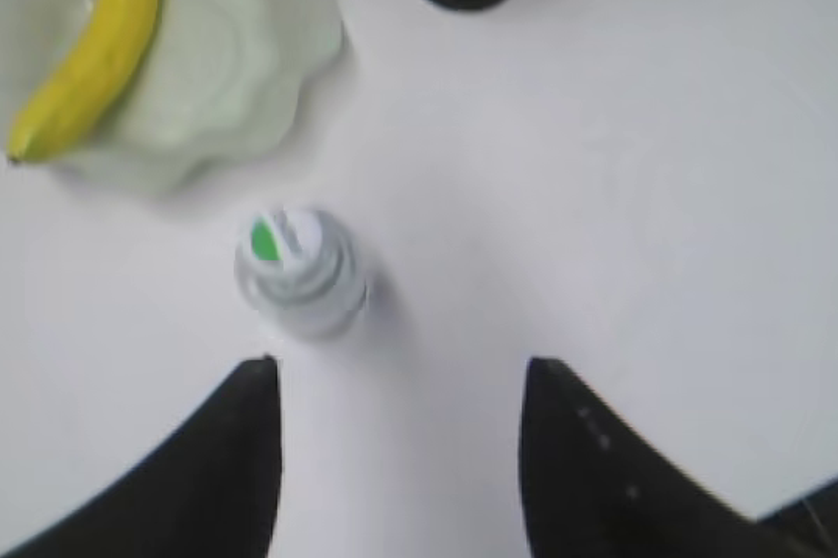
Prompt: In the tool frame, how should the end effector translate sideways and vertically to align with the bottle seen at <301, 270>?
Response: 3.4 cm to the left, 5.2 cm down.

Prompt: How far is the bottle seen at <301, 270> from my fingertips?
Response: 16.8 cm.

